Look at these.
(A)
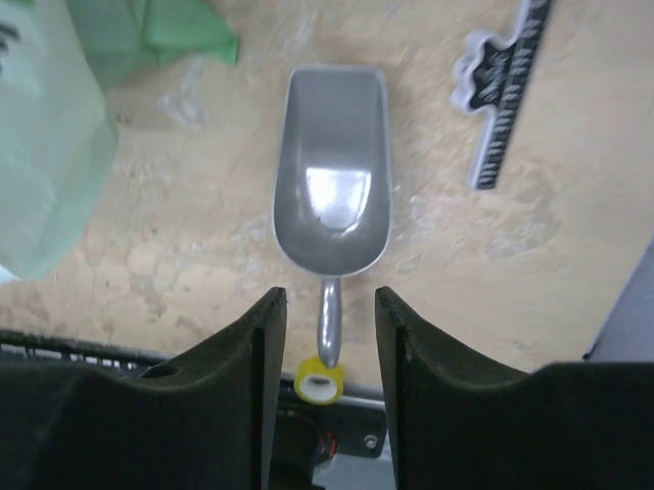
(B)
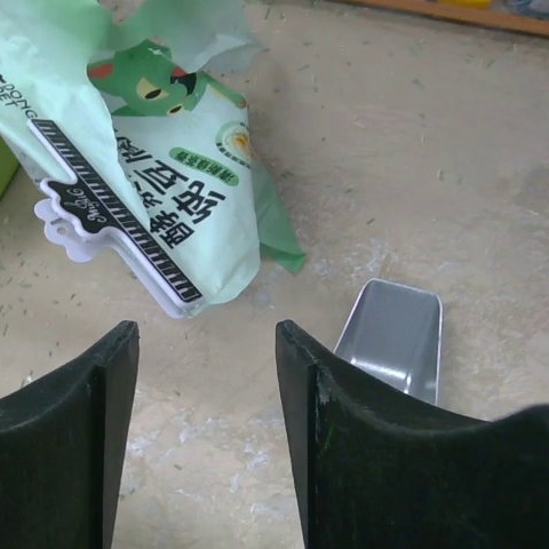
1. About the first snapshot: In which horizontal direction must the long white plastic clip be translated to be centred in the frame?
Left
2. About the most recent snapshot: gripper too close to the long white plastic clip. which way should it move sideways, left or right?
Right
